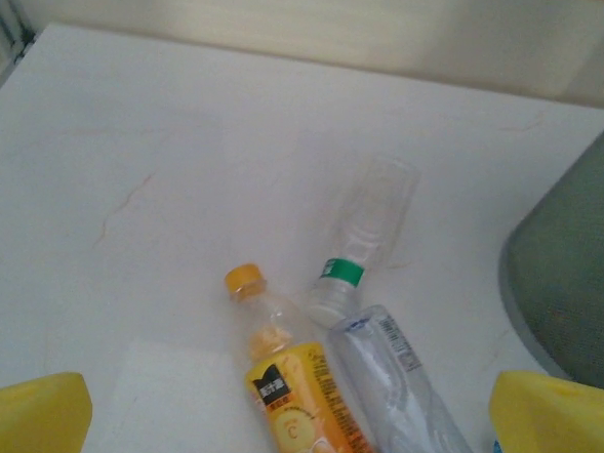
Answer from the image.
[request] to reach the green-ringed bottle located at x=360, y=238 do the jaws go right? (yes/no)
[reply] yes
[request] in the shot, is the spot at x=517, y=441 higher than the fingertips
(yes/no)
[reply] no
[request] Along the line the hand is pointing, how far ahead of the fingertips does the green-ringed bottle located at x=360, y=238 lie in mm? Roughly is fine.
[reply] 238 millimeters
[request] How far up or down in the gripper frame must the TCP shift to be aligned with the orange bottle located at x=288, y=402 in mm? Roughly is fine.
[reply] 134 millimeters down
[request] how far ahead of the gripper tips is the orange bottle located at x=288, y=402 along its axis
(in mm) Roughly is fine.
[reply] 121 millimeters
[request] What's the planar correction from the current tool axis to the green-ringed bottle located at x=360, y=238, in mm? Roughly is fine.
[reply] 61 millimeters right, 72 millimeters down
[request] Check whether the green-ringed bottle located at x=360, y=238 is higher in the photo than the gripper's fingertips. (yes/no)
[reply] yes
